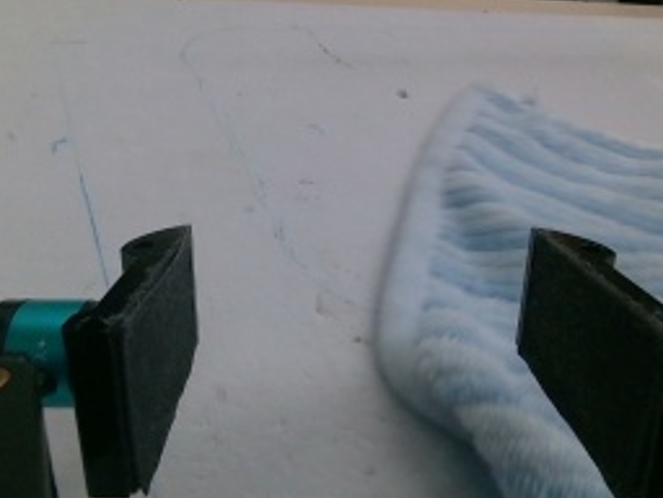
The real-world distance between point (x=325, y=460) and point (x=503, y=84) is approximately 9.1 in.
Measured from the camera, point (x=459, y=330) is 6.5 in away.
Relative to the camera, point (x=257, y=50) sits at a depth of 10.1 in.
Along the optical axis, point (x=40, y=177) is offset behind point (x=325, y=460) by 1.5 in.
